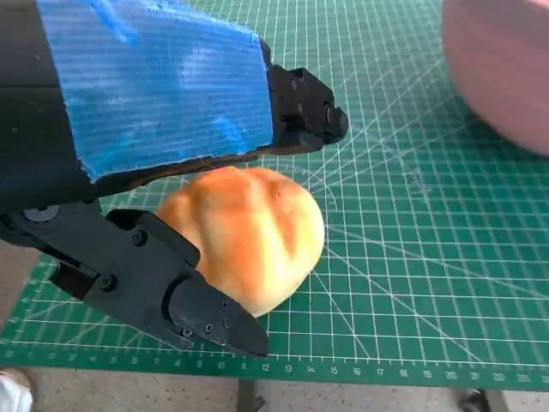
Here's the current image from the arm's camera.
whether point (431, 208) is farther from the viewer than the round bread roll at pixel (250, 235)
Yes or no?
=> yes
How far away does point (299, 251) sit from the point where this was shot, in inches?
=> about 5.4 in
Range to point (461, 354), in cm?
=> about 14.3 cm
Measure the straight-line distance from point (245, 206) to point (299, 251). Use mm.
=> about 28 mm
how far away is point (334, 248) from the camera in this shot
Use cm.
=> about 17.5 cm
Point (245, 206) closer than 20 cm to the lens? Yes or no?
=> yes
